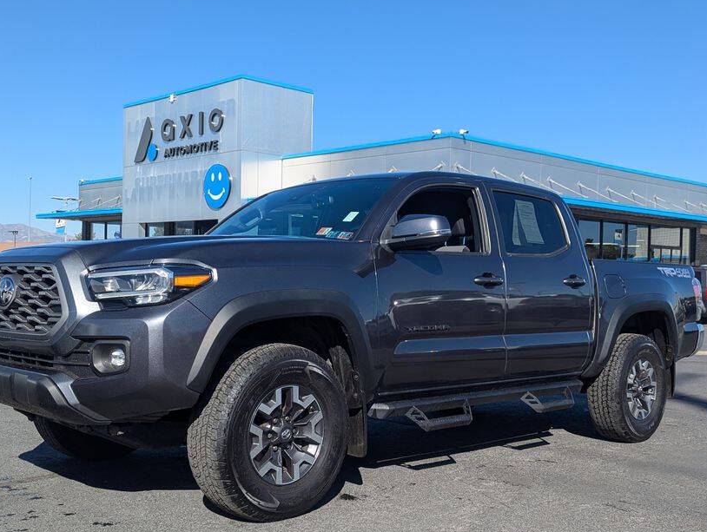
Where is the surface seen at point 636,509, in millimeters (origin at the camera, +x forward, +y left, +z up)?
(4797, -1615, -1394)

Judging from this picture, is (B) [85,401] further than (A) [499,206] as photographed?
No

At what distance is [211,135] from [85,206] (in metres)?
12.6

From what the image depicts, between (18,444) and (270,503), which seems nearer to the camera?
(270,503)

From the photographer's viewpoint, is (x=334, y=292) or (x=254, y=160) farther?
(x=254, y=160)

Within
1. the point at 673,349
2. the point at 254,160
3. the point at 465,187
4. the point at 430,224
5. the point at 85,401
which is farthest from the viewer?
the point at 254,160

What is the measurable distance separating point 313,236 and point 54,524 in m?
2.25

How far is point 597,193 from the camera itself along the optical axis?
29618 mm

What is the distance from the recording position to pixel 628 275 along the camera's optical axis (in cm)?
693

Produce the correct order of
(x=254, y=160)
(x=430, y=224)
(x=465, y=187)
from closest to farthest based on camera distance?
(x=430, y=224)
(x=465, y=187)
(x=254, y=160)

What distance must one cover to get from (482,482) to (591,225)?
27.0 meters

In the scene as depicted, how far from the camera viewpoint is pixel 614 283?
676 centimetres

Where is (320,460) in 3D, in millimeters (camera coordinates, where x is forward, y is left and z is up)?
(4565, 178, -1061)

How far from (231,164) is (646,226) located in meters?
17.2

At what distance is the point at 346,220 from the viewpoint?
17.5 feet

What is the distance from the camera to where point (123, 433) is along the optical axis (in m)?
4.32

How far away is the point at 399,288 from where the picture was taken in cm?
504

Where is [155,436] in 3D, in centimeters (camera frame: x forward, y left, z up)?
(450, 106, -92)

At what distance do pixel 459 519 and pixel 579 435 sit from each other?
2979 millimetres

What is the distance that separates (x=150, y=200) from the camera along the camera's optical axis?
107ft

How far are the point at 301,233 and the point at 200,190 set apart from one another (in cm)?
2533

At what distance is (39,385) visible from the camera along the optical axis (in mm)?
4120

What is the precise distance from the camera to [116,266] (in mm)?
4234
